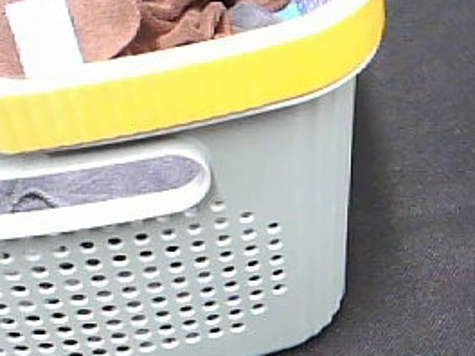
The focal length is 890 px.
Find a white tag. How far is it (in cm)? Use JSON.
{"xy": [45, 40], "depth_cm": 40.5}
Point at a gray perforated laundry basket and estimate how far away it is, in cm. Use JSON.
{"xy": [216, 270], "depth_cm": 37.0}
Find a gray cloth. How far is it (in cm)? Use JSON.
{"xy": [161, 175], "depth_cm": 38.4}
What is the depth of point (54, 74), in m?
0.273
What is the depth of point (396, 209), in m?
0.497
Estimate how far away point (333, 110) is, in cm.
32.9
